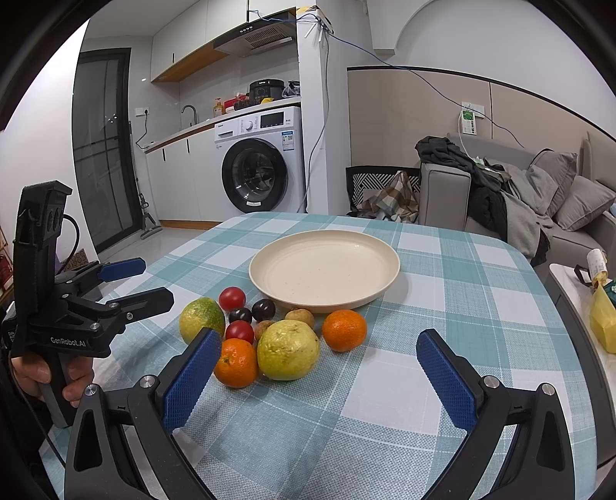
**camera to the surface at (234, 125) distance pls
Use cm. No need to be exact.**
roughly 118cm

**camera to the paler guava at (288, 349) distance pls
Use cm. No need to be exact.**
roughly 16cm

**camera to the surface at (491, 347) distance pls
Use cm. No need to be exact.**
roughly 18cm

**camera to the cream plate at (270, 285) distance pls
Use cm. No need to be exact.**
roughly 30cm

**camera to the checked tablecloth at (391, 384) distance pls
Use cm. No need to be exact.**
roughly 17cm

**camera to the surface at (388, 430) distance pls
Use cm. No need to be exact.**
roughly 14cm

